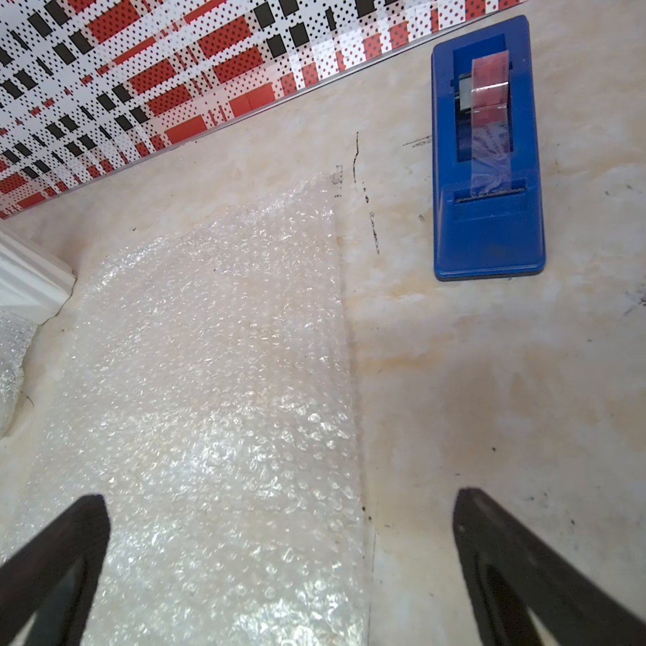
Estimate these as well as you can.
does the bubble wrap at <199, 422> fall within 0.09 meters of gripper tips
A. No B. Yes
A
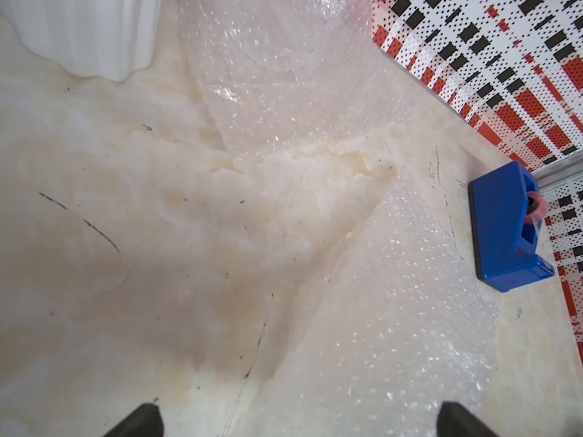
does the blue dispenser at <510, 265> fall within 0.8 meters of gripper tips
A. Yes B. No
A
